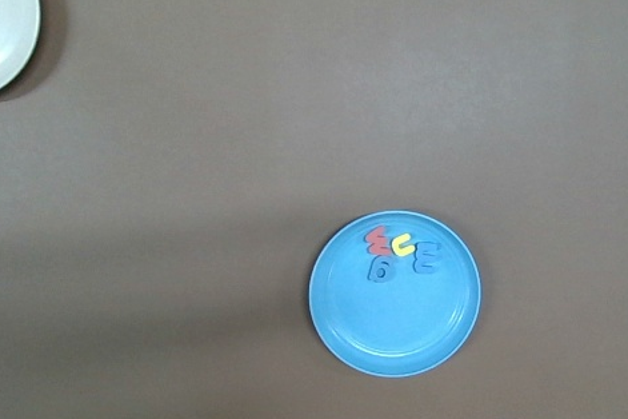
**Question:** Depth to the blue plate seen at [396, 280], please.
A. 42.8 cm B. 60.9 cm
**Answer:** B

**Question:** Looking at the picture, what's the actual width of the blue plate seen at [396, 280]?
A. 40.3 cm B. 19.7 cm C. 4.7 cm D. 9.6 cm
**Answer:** B

